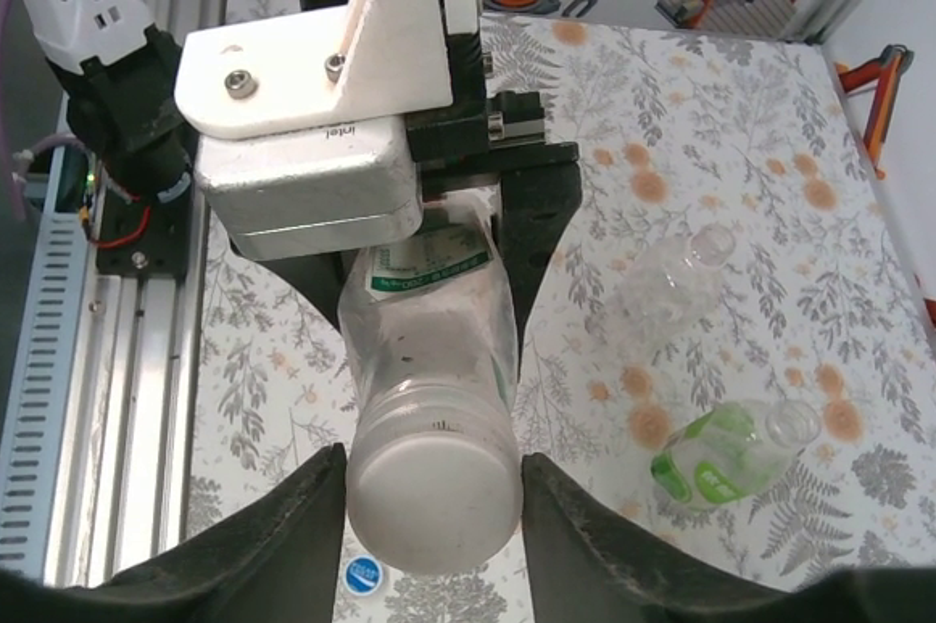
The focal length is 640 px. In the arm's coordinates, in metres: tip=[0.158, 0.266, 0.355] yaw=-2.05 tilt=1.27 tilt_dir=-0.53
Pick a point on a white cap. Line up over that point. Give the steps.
White cap: pixel (434, 504)
Spot straight below the gripper: (432, 465)
Gap right in the picture ≈ -0.001 m
Gap up in the picture ≈ -0.011 m
Picture right, in the arm's axes = (cos(yaw), sin(yaw)) = (cos(-2.05), sin(-2.05)) = (-0.461, -0.887)
Picture up, in the arm's axes = (-sin(yaw), cos(yaw)) = (0.887, -0.461)
Move = gap right * picture right + gap up * picture up = -0.001 * (-0.461, -0.887) + (-0.011) * (0.887, -0.461) = (-0.009, 0.006) m
Goal = tip + move = (0.158, 0.266) + (-0.009, 0.006) = (0.149, 0.272) m
Distance to move = sqrt((-0.009)^2 + 0.006^2) = 0.011 m
Lined up to begin with (within 0.02 m)? 0.011 < 0.02, so yes
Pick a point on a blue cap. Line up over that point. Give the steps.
Blue cap: pixel (364, 573)
Spot straight below the gripper: (432, 465)
Gap right in the picture ≈ 0.006 m (measured in the arm's xy plane; from this camera angle, the point appears left of the landing spot)
Gap up in the picture ≈ 0.010 m (measured in the arm's xy plane; from this camera angle, the point appears below the landing spot)
Picture right, in the arm's axes = (cos(yaw), sin(yaw)) = (cos(-2.05), sin(-2.05)) = (-0.461, -0.887)
Picture up, in the arm's axes = (-sin(yaw), cos(yaw)) = (0.887, -0.461)
Move = gap right * picture right + gap up * picture up = 0.006 * (-0.461, -0.887) + 0.010 * (0.887, -0.461) = (0.006, -0.010) m
Goal = tip + move = (0.158, 0.266) + (0.006, -0.010) = (0.164, 0.256) m
Distance to move = sqrt(0.006^2 + (-0.010)^2) = 0.012 m
Lined up to begin with (within 0.02 m)? 0.012 < 0.02, so yes
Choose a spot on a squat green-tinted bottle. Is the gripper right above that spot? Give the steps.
Squat green-tinted bottle: pixel (719, 456)
Spot straight below the gripper: (432, 465)
Gap right in the picture ≈ 0.237 m
Gap up in the picture ≈ 0.082 m
Picture right, in the arm's axes = (cos(yaw), sin(yaw)) = (cos(-2.05), sin(-2.05)) = (-0.461, -0.887)
Picture up, in the arm's axes = (-sin(yaw), cos(yaw)) = (0.887, -0.461)
Move = gap right * picture right + gap up * picture up = 0.237 * (-0.461, -0.887) + 0.082 * (0.887, -0.461) = (-0.037, -0.248) m
Goal = tip + move = (0.158, 0.266) + (-0.037, -0.248) = (0.121, 0.018) m
Distance to move = sqrt((-0.037)^2 + (-0.248)^2) = 0.251 m
Lined up (within 0.02 m)? 0.251 >= 0.02, so no
